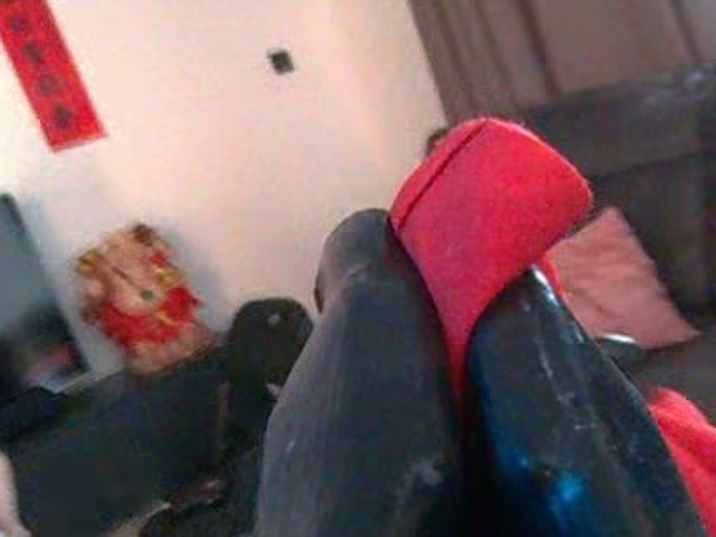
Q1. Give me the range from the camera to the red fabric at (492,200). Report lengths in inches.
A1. 2.8

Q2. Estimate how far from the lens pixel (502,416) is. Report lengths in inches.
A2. 2.3

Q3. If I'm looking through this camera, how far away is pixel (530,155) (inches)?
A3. 2.8

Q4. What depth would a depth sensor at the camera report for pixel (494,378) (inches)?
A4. 2.4

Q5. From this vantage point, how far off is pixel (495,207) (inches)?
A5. 2.8

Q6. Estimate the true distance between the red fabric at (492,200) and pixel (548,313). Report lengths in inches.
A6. 0.5

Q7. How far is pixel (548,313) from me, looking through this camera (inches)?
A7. 2.5

